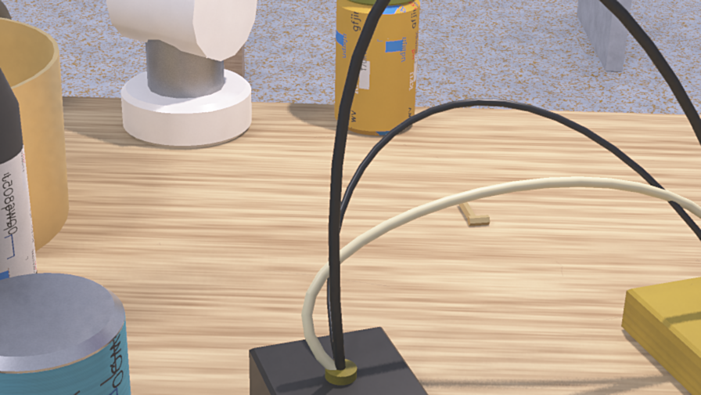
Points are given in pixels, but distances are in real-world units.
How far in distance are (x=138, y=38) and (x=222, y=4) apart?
7.9 centimetres

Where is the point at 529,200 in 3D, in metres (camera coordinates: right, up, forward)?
(0.129, -0.002, 0.840)

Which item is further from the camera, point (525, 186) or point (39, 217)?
point (39, 217)

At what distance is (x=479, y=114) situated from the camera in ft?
3.253

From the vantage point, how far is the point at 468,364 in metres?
0.648

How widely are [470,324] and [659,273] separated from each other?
0.145 meters

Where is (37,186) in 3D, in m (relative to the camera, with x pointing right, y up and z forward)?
(-0.200, 0.007, 0.741)

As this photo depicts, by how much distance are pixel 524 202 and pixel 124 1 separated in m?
0.339

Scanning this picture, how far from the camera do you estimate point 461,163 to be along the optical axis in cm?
89.7

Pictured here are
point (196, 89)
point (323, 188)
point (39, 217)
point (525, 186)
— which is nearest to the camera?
point (525, 186)

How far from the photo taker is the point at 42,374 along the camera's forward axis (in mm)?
450

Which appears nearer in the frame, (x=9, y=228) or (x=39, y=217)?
(x=9, y=228)

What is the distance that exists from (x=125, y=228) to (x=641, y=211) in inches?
14.25

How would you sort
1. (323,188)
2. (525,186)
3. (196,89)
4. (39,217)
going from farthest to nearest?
(196,89) > (323,188) > (39,217) > (525,186)

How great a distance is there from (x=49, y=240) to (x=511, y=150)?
0.367m

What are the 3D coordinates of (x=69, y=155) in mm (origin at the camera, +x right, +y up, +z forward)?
(-216, 32, 894)

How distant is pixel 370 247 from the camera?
770 mm

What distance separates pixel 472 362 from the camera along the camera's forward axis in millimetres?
650

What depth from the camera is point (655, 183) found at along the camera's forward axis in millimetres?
636

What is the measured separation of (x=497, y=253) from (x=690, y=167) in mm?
221

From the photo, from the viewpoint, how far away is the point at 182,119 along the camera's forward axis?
2.941 ft

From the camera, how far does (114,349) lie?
0.473 metres
